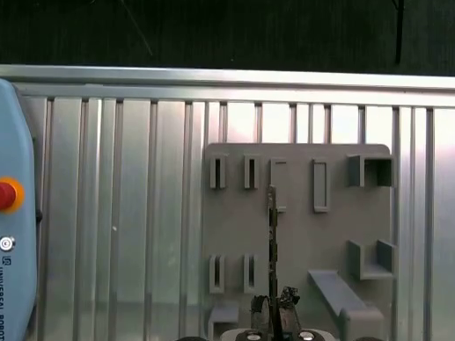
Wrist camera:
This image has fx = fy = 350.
Question: The grey fixture block @ [370, 261] width? Answer in a sentence.
Answer: The breadth of the grey fixture block @ [370, 261] is about 5.0 cm.

